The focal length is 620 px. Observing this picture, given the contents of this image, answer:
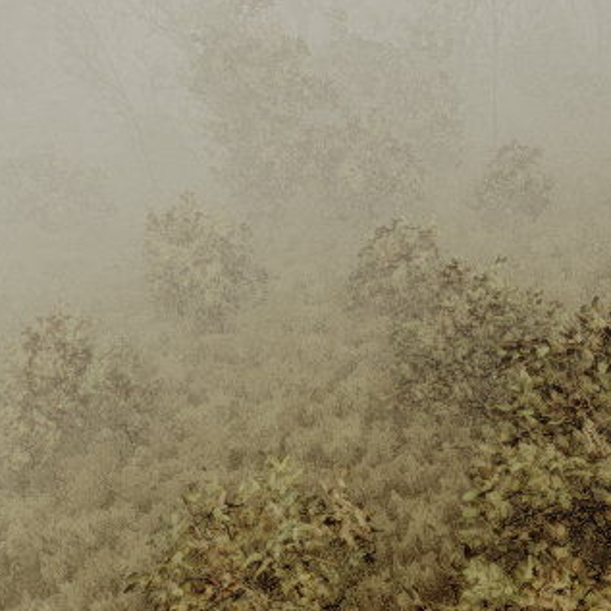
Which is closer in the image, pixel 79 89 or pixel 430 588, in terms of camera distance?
pixel 430 588

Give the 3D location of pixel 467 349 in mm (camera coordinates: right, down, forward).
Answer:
(2156, 568, 7911)

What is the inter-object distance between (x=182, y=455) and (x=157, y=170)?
20.9 m

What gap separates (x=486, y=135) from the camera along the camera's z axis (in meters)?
24.6

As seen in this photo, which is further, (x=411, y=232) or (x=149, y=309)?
(x=149, y=309)

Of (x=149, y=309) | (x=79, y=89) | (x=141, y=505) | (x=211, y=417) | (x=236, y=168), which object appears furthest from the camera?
(x=79, y=89)

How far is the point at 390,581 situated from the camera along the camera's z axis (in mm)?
7017

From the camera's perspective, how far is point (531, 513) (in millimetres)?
5427

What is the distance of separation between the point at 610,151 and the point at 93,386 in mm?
18087

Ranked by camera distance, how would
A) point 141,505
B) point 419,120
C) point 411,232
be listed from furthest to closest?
point 419,120 → point 411,232 → point 141,505

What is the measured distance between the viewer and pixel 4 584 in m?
7.89

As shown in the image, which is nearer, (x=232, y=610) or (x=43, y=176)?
(x=232, y=610)

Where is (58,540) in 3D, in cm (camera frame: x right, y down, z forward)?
(-288, 279, 810)

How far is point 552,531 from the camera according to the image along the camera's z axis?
503 centimetres

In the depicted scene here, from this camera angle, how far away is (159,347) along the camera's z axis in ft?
41.6

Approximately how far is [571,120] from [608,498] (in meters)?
24.3

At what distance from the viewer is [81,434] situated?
34.0 ft

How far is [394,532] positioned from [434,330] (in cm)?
265

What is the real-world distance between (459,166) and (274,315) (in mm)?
11150

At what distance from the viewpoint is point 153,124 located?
28.4 meters

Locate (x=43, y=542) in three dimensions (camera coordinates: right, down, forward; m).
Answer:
(-3.24, 2.98, 8.59)

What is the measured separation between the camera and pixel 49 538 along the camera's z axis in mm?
8128

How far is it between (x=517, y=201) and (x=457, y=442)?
9.50 metres
